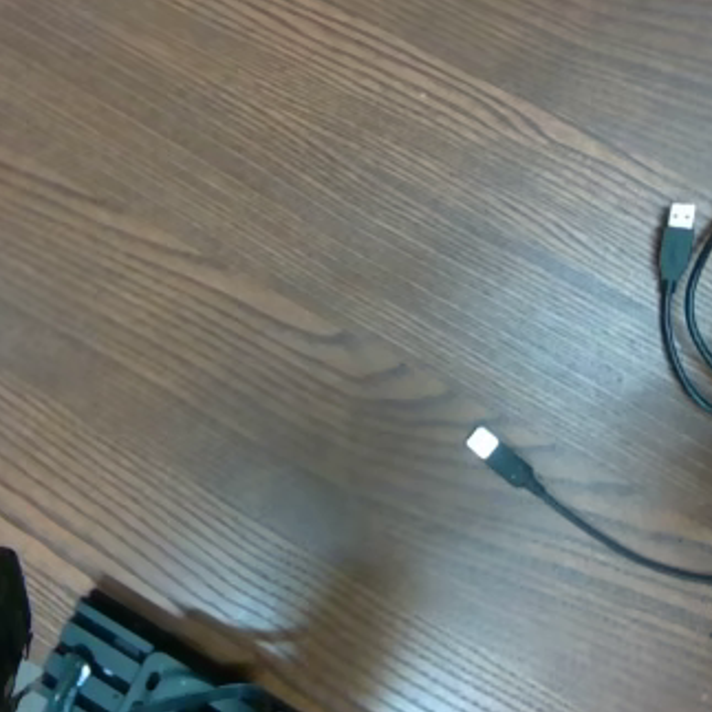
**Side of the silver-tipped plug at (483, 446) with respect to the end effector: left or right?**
right

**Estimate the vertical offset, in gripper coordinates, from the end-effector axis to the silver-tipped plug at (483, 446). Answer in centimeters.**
down: 15.8

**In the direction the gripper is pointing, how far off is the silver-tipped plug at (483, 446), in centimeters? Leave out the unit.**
26.2

